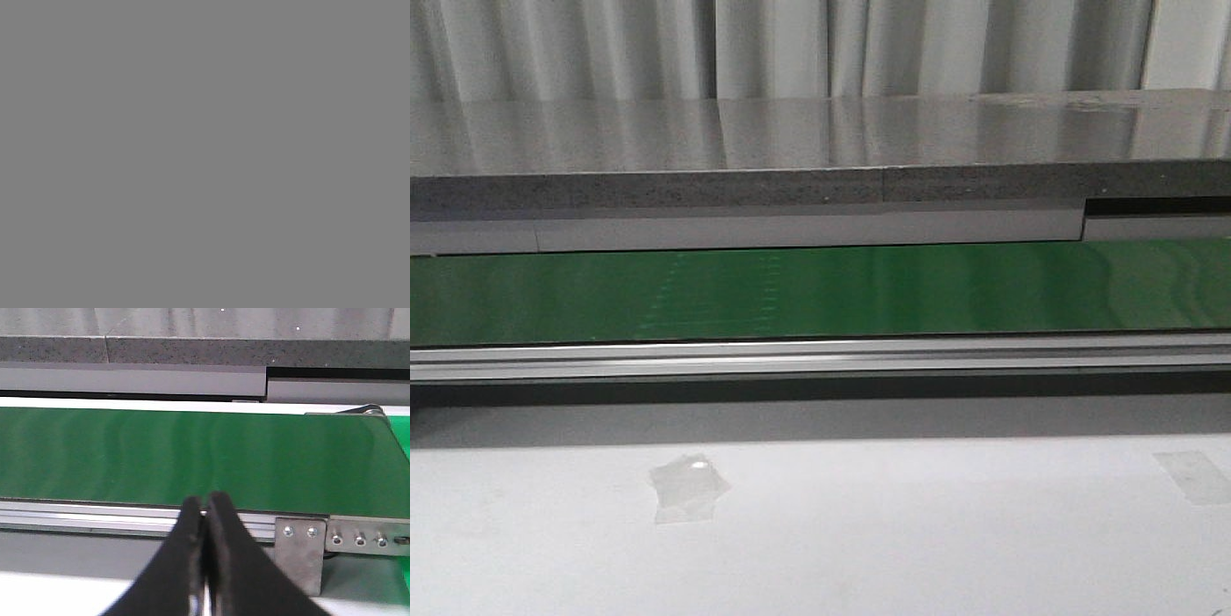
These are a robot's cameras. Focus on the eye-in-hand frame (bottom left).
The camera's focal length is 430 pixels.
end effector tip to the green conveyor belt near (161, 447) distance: 10.2 inches
